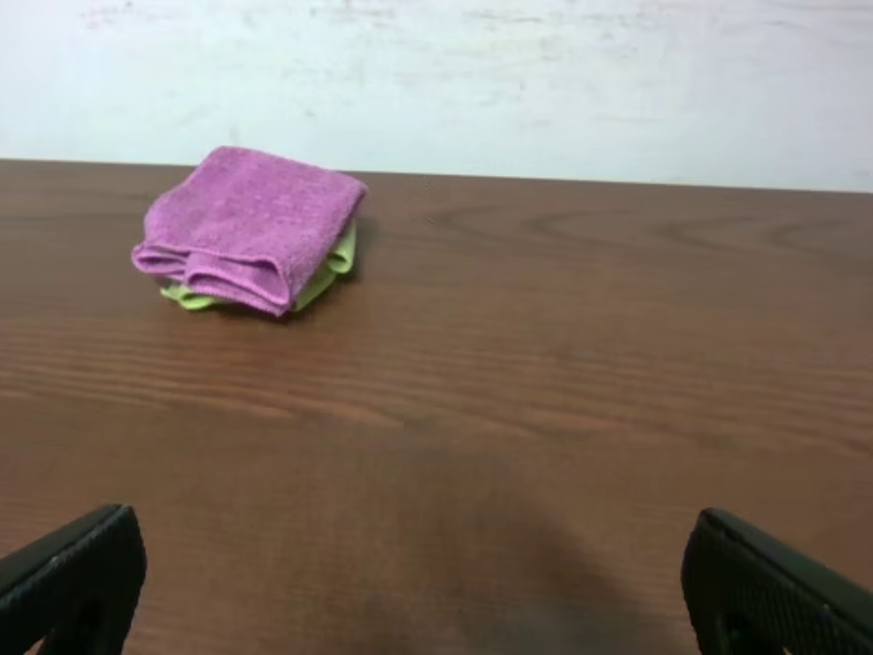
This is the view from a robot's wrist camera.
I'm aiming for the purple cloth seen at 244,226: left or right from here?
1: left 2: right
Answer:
1
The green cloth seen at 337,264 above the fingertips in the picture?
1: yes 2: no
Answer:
1
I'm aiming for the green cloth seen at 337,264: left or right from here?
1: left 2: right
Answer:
1
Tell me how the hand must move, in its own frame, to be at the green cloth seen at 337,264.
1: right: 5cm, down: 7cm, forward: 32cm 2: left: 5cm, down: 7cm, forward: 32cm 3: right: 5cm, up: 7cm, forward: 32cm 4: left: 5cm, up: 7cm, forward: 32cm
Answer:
2
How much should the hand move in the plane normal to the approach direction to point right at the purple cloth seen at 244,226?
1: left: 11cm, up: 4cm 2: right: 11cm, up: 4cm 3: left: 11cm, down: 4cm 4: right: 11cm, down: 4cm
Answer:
3
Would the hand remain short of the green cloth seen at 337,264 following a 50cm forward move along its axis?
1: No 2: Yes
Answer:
1
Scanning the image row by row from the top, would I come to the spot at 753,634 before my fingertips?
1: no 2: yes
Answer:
1
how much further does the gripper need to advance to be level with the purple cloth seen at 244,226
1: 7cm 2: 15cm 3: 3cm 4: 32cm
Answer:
4
